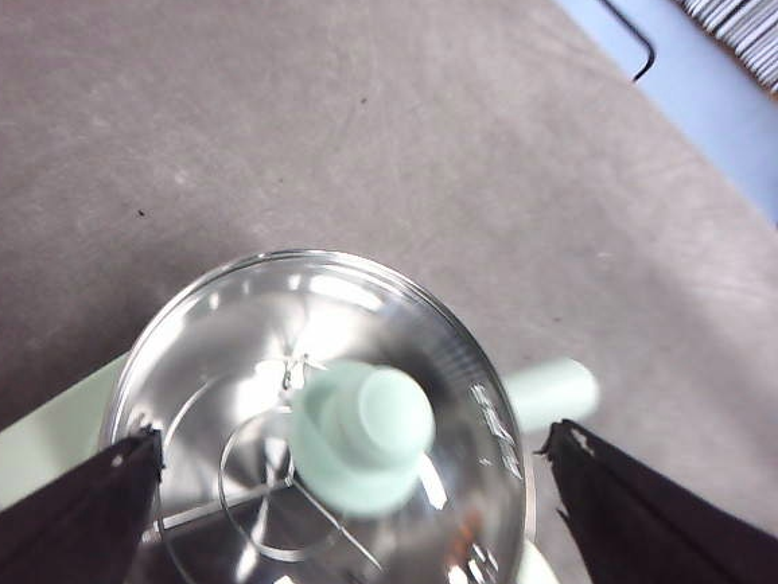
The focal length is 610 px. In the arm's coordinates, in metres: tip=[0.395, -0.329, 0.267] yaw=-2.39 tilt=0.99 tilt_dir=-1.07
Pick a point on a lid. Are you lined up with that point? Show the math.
Lid: pixel (283, 341)
Going straight down, the gripper lands at: (246, 552)
Gap right in the image ≈ 0.004 m
Gap up in the image ≈ 0.076 m
Image right, in the arm's axes = (cos(yaw), sin(yaw)) = (cos(-2.39), sin(-2.39)) = (-0.731, -0.683)
Image up, in the arm's axes = (-sin(yaw), cos(yaw)) = (0.683, -0.731)
Move = gap right · image right + gap up · image up = 0.004 · (-0.731, -0.683) + 0.076 · (0.683, -0.731) = (0.049, -0.058) m
Target = tip + move = (0.395, -0.329) + (0.049, -0.058) = (0.444, -0.387) m
Distance to move = √(0.049² + (-0.058)²) = 0.076 m
Lined up (within 0.02 m)? 0.076 ≥ 0.02, so no
